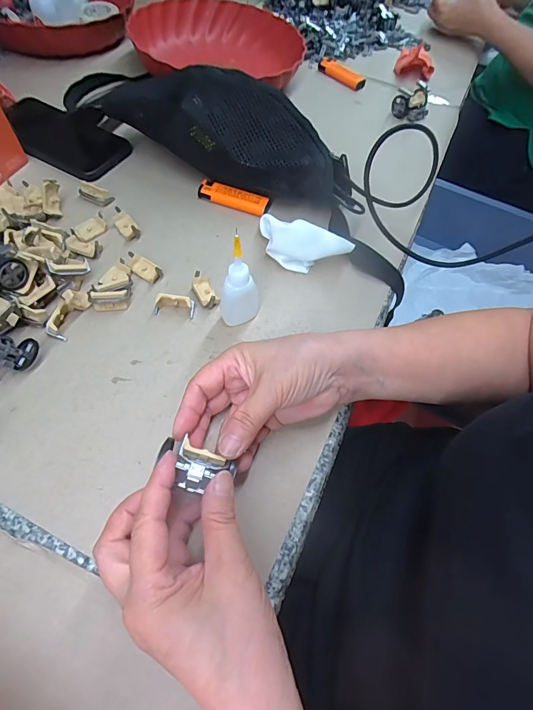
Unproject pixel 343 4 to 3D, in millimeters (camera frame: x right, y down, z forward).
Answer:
(142, -646, 702)

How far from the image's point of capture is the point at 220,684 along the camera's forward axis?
0.17 meters

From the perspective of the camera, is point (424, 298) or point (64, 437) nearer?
point (64, 437)

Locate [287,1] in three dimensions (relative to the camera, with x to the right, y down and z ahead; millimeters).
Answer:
(40, -679, 732)

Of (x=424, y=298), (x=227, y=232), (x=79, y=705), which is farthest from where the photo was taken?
(x=424, y=298)

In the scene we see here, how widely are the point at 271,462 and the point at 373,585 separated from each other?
134 mm

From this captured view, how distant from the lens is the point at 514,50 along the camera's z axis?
2.161ft

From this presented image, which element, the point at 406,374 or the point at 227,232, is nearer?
the point at 406,374

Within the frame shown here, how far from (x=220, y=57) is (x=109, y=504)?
28.15 inches

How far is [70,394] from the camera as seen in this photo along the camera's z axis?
0.31 m

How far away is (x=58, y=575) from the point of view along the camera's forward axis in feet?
0.81

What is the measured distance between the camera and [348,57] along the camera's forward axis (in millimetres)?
653

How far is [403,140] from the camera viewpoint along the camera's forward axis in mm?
355

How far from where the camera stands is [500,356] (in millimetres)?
314

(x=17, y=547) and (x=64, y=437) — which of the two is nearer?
(x=17, y=547)

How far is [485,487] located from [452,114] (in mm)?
608

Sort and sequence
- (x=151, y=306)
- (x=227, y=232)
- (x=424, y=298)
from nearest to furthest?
(x=151, y=306) → (x=227, y=232) → (x=424, y=298)

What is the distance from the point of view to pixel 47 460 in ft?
0.92

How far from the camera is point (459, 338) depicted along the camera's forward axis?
0.31m

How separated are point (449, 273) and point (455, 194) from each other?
5.83 inches

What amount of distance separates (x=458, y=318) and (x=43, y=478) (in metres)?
0.35

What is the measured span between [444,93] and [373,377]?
567mm

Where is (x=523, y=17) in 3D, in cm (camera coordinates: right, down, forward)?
(48.3, -63.4, 71.7)
